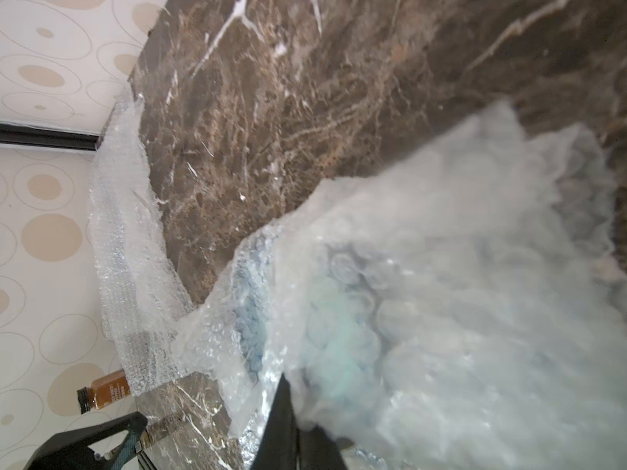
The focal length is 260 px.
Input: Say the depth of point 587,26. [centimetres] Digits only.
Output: 10.2
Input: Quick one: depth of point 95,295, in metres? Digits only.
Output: 0.628
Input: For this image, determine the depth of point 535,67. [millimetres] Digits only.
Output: 111
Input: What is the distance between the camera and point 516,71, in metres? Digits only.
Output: 0.115
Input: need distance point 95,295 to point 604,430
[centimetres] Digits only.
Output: 84.1
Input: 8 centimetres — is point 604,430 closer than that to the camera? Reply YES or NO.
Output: NO
